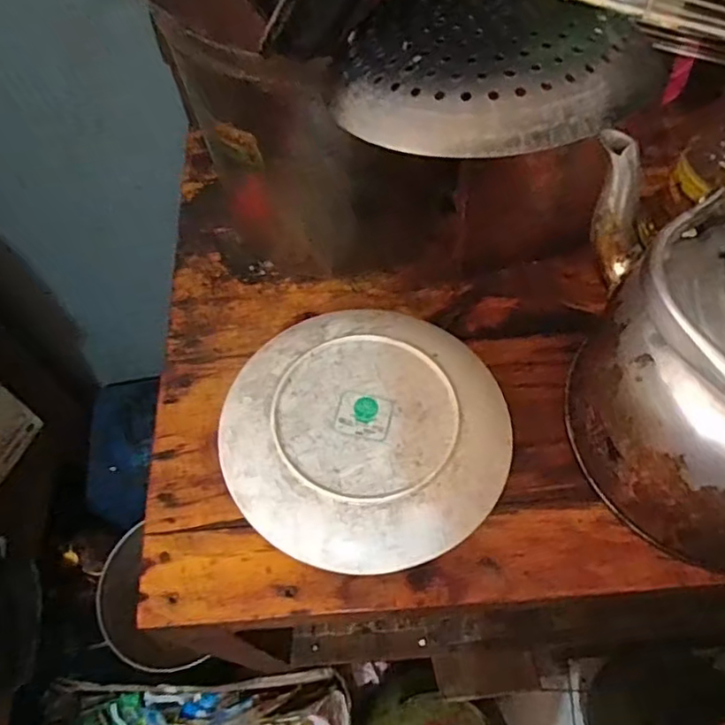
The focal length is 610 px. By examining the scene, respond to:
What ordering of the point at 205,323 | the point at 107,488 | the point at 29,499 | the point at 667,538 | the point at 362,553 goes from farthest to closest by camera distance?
the point at 107,488 → the point at 29,499 → the point at 205,323 → the point at 667,538 → the point at 362,553

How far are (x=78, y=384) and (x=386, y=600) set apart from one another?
0.80 metres

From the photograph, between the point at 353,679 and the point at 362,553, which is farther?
the point at 353,679

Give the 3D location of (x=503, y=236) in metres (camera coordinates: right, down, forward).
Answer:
(0.118, -0.106, 0.512)

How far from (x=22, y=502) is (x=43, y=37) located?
0.66m

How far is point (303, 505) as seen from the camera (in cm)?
37.6

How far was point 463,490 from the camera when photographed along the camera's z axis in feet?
1.26

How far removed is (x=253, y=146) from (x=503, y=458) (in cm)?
26.8

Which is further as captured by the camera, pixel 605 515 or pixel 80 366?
pixel 80 366

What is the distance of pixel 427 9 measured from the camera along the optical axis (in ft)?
0.98

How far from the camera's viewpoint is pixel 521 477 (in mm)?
456

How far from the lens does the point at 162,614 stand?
16.04 inches

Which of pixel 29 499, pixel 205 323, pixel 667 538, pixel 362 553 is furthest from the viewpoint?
pixel 29 499

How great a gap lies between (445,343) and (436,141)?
20.3cm

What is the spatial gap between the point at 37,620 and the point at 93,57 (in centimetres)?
78.3

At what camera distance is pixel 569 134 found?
0.844 feet

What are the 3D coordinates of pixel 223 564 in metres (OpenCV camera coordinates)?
(-0.097, 0.141, 0.424)

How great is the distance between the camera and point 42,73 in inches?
26.53

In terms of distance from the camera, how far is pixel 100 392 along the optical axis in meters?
1.07

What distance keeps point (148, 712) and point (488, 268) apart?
94.7 cm

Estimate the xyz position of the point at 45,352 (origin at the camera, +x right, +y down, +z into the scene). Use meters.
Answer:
(-0.494, -0.016, 0.950)

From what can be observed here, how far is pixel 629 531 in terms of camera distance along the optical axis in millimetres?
427

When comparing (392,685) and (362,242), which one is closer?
(362,242)
